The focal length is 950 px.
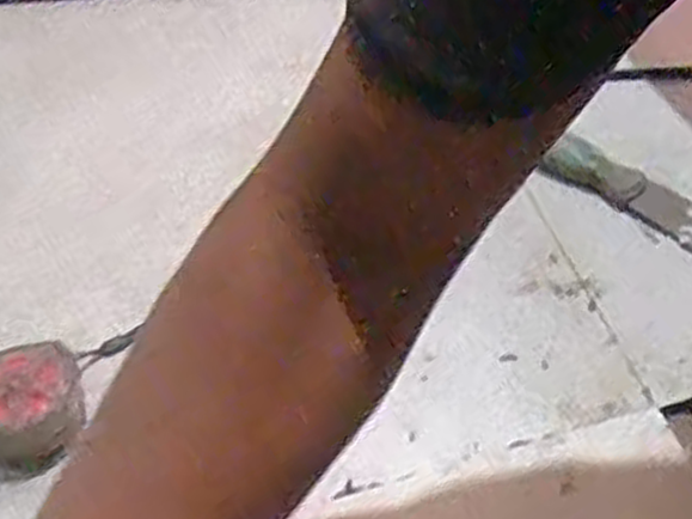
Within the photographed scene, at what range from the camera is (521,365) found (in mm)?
578

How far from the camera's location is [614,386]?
0.564 metres

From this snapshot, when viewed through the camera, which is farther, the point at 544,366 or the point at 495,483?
the point at 544,366

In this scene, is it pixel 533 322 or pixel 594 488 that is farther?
pixel 533 322

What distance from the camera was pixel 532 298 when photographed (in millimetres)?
607

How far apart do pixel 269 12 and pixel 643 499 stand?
449 mm

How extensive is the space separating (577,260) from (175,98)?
1.068ft

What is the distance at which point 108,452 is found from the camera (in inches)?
13.04

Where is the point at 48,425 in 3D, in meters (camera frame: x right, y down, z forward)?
(-0.168, 0.094, 0.539)

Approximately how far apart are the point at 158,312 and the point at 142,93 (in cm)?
41.5

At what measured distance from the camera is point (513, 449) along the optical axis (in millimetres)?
540

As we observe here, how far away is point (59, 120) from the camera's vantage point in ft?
2.258

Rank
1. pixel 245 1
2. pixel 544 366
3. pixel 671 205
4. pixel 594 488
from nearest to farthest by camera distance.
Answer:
pixel 594 488
pixel 544 366
pixel 671 205
pixel 245 1

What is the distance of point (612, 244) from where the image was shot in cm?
63.1

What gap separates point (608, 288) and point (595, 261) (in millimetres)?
22

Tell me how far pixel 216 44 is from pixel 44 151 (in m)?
0.150

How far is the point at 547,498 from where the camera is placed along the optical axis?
0.517m

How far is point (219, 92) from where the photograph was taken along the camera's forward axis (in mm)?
744

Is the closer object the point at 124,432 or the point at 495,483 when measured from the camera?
the point at 124,432

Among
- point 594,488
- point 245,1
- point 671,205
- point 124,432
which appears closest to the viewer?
point 124,432

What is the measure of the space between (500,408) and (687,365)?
118mm

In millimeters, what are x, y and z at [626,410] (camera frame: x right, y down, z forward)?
(164, 88, 552)

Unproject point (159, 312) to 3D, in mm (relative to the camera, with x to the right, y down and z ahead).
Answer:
(-66, 19, 335)
